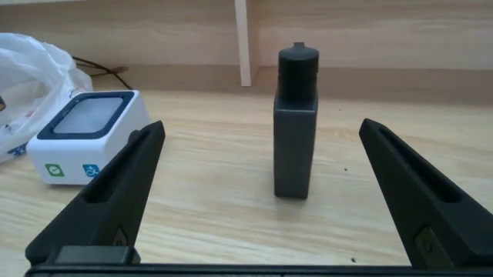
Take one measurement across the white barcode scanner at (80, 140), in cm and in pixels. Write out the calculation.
Real size ≈ 14.6 cm
Edges: (42, 178), (132, 90)
Apparent size = √((132 − 42)² + (178 − 90)²) = 126 px
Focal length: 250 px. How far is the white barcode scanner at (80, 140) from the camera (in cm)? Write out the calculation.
Depth = focal length × real size / apparent size = 250 × 14.6 / 126 = 29.0 cm
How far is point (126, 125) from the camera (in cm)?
30.3
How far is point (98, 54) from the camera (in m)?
0.648
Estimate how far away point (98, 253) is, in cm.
6.1
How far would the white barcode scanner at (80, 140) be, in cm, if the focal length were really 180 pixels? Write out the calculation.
Depth = focal length × real size / apparent size = 180 × 14.6 / 126 = 20.9 cm
